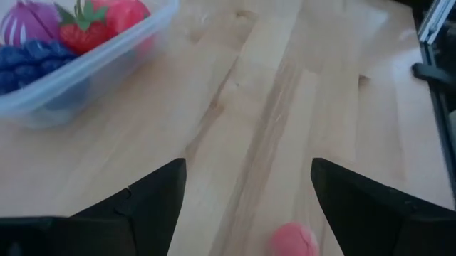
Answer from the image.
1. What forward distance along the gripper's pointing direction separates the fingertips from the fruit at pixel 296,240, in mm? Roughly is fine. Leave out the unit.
22
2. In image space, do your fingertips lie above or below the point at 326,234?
above
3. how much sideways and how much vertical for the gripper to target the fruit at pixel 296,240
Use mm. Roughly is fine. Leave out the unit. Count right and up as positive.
(+34, -66)
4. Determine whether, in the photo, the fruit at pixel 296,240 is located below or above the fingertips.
below
